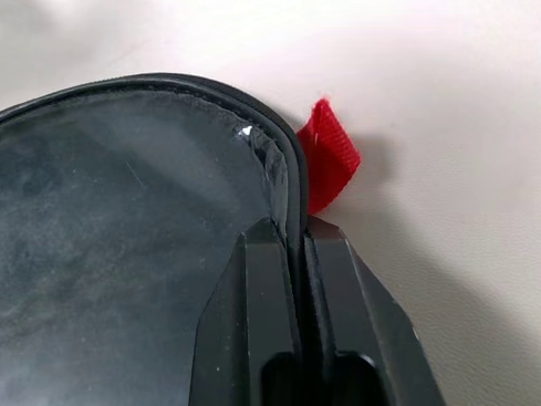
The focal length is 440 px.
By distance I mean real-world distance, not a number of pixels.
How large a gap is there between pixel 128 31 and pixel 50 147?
0.262ft

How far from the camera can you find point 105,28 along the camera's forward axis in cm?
19.9

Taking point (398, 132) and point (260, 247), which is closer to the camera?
point (260, 247)

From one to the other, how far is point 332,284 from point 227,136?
6.2cm

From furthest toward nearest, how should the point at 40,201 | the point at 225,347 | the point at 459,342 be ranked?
1. the point at 40,201
2. the point at 459,342
3. the point at 225,347

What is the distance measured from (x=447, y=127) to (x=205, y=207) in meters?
0.069

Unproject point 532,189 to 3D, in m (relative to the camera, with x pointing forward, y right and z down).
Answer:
(0.108, 0.063, -0.003)

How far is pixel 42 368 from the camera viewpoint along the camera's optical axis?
4.01 inches

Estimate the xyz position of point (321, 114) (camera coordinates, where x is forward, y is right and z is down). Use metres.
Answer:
(0.108, 0.012, -0.022)

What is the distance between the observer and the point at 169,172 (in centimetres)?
12.0

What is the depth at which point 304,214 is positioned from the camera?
0.283ft

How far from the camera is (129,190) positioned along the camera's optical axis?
12.2 cm

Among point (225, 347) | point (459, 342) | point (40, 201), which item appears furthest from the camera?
point (40, 201)

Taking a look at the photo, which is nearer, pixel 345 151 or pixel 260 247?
pixel 260 247

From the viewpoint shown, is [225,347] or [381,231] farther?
[381,231]

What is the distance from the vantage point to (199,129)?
0.404 feet

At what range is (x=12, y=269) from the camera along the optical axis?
121mm

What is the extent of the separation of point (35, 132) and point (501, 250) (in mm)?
145

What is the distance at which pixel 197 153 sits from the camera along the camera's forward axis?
0.120m

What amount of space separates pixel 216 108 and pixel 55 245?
0.060m

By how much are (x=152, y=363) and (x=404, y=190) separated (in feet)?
0.246

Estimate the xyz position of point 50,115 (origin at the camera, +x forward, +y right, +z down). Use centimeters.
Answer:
(14.6, -7.6, -3.0)

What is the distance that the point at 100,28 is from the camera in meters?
0.200
